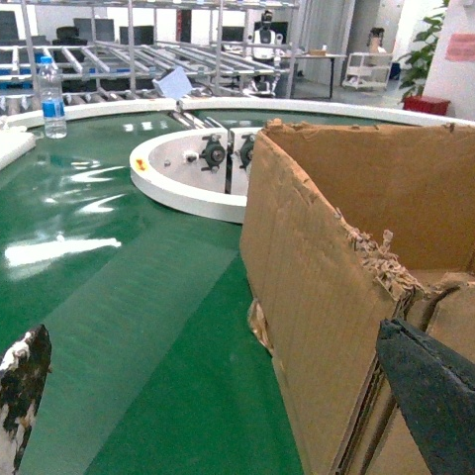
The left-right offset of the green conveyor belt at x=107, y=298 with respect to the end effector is 10 cm to the left.
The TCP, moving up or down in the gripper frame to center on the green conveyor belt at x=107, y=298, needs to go 23 cm down.
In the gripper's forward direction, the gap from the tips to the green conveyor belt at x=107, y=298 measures 32 cm.
